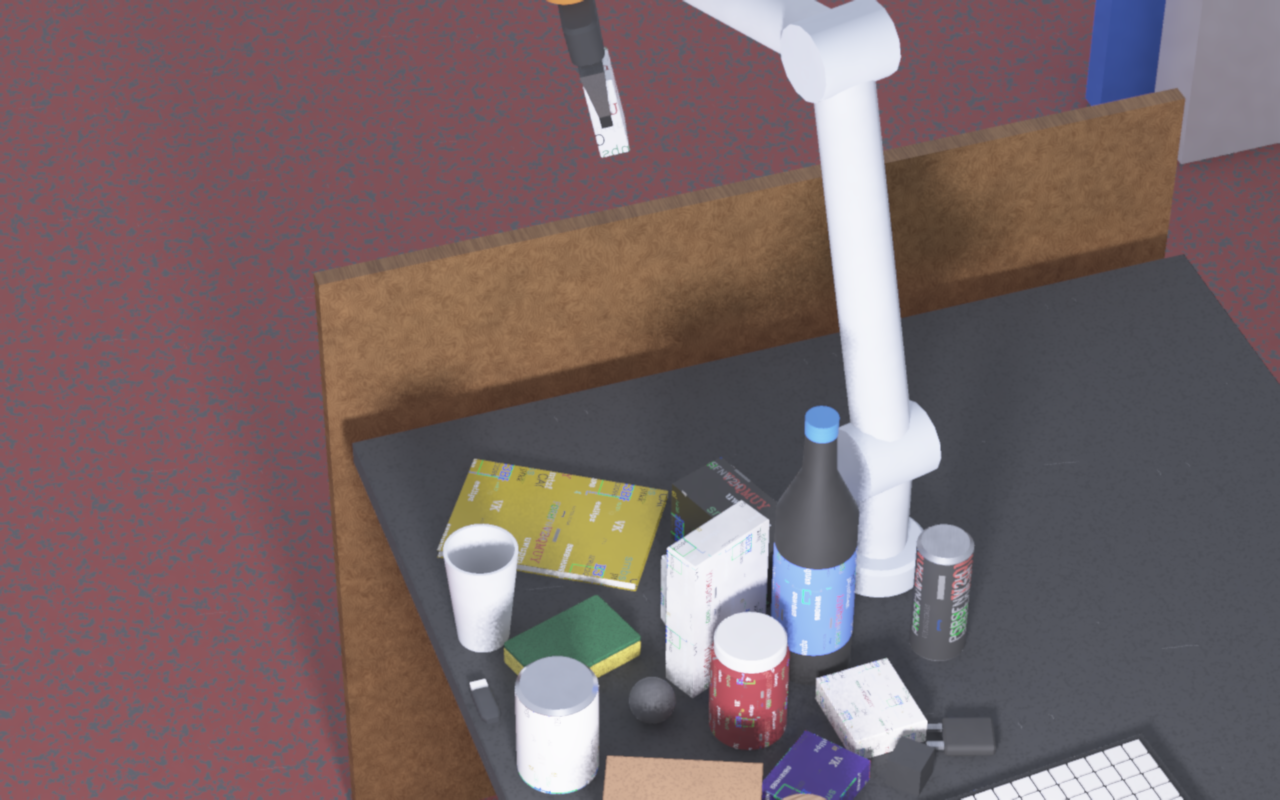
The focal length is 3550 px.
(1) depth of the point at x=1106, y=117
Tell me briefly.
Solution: The camera is 12.2ft from the point at x=1106, y=117.
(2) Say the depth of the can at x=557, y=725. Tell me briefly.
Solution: 10.3ft, roughly.
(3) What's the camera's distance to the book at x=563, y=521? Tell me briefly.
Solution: I'd say 11.4ft.
